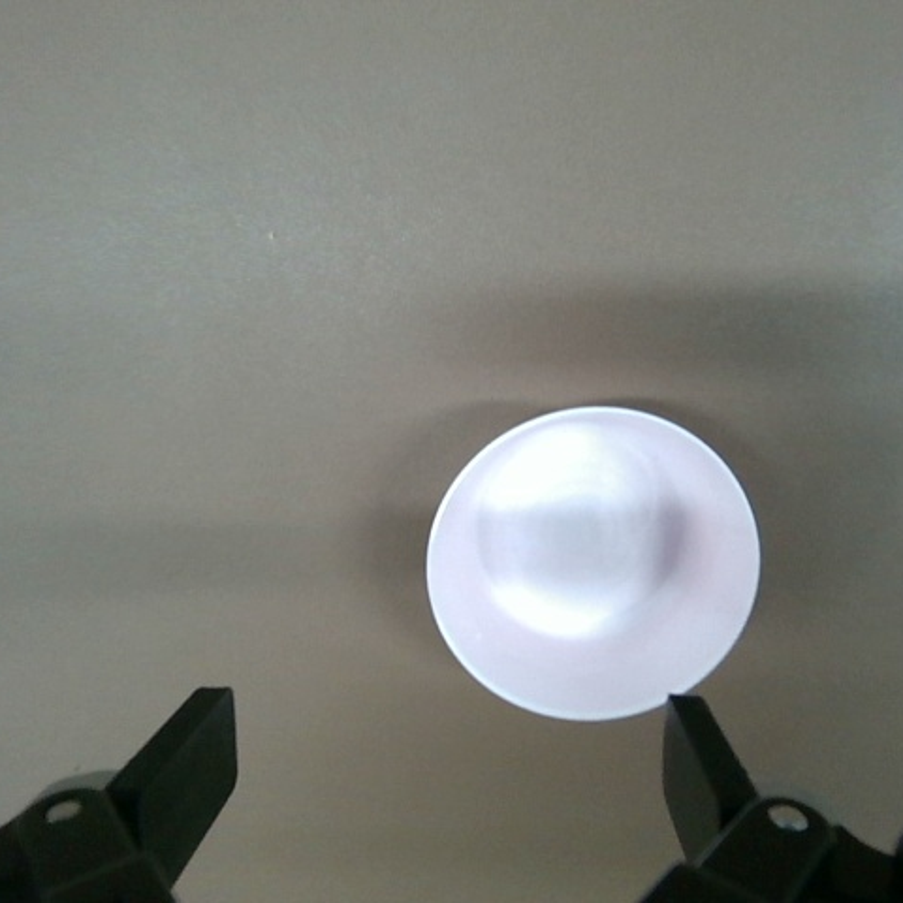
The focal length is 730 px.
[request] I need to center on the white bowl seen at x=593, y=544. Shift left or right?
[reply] right
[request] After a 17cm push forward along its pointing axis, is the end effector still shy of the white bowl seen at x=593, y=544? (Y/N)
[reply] N
